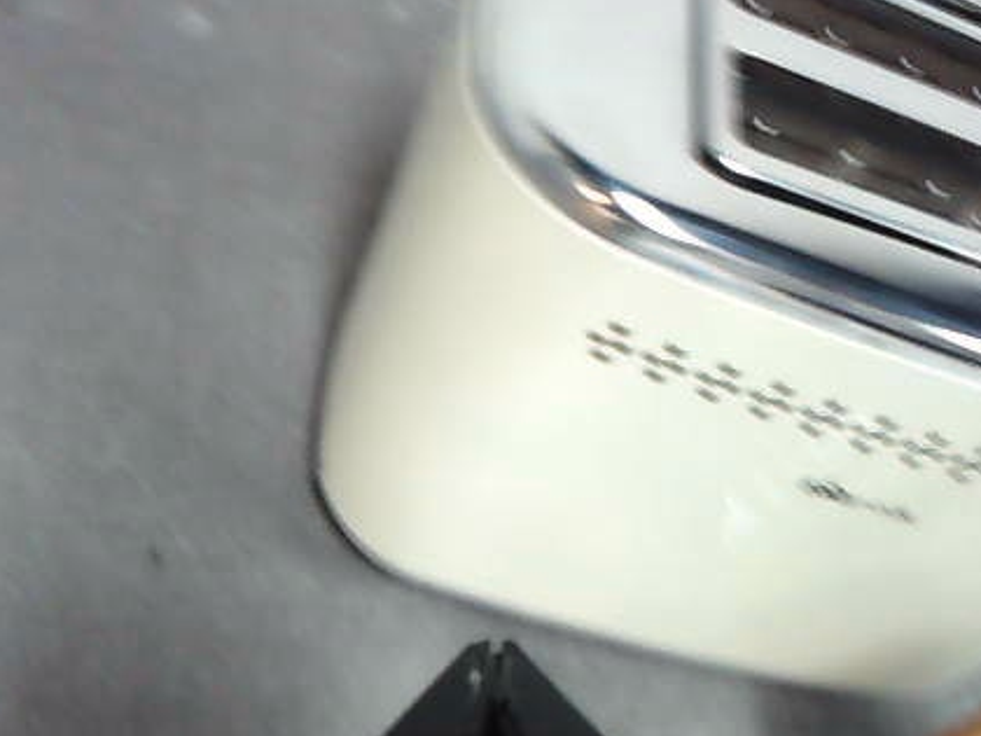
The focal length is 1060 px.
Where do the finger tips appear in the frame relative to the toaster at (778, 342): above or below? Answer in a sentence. In the frame, the finger tips are below the toaster at (778, 342).
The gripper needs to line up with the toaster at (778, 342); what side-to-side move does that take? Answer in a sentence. In the left-right direction, the toaster at (778, 342) is displaced from the claw by 5.9cm to the right.
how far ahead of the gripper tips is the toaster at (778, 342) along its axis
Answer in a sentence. Projected onto the approach axis, the distance from the fingertips to the toaster at (778, 342) comes to 9.9cm.
